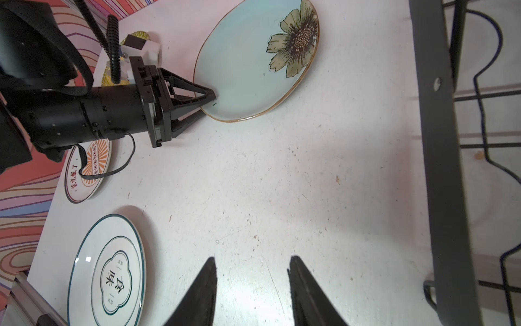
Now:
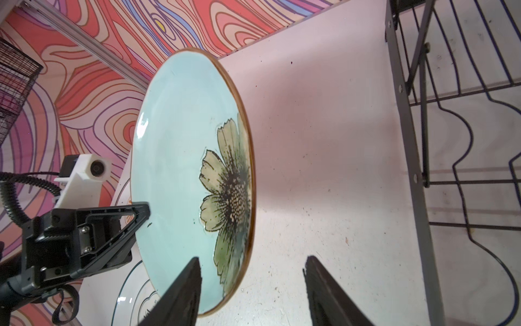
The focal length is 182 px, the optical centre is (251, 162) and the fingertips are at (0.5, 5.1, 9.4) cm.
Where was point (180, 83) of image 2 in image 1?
out of view
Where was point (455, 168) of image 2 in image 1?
[476, 81]
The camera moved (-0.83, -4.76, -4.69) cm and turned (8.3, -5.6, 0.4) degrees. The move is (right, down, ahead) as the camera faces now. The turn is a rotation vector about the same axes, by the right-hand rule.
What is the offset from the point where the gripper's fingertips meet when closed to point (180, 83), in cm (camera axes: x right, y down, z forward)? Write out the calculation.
Match in image 1: out of view, so can't triangulate
Depth ≈ 15.1 cm
Right of the camera ≈ -5.9 cm
Down from the camera ≈ -6.1 cm
From the fingertips = (right, down, depth) - fingertips = (-5.9, -6.1, 15.1) - (0.5, 5.1, 9.4) = (-6.4, -11.2, 5.7) cm
Would the fingertips close on that exact spot? no
